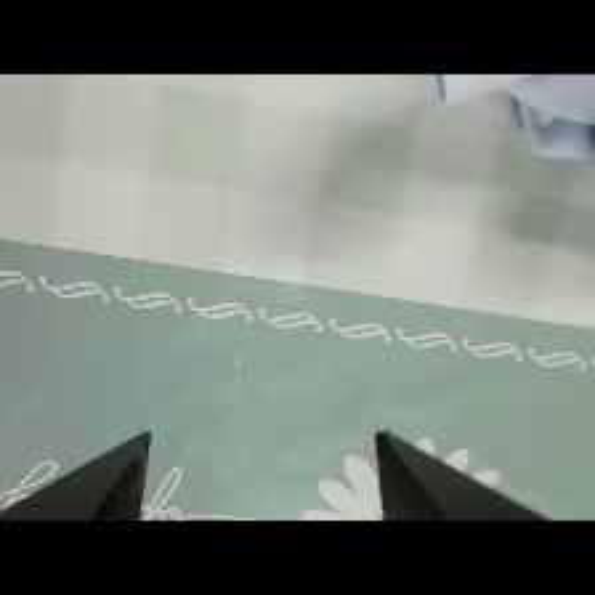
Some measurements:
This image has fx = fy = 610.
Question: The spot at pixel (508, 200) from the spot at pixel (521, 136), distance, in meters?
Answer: 0.029m

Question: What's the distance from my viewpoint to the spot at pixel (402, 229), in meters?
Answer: 0.296m

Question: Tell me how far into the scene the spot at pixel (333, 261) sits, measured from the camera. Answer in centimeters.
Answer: 29.9cm

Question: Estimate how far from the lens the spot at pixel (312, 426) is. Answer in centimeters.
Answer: 32.3cm

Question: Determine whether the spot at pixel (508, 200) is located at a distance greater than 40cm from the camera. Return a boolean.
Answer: False

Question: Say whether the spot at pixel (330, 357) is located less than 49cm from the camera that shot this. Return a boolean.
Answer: True

